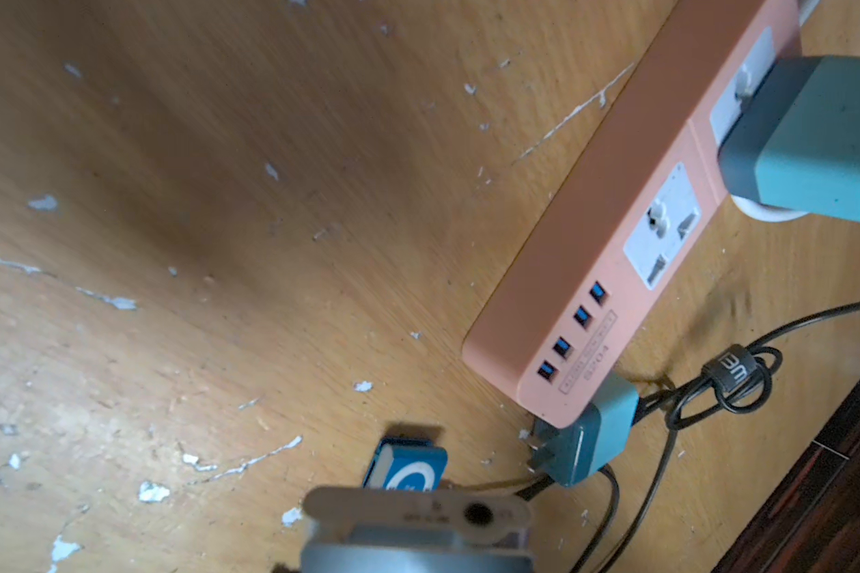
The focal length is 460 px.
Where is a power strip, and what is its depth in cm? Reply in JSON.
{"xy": [639, 197], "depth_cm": 15.2}
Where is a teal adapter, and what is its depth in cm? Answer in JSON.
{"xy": [835, 131], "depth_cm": 14.3}
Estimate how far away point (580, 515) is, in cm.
30.4
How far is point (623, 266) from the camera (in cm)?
16.2
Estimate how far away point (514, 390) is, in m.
0.16
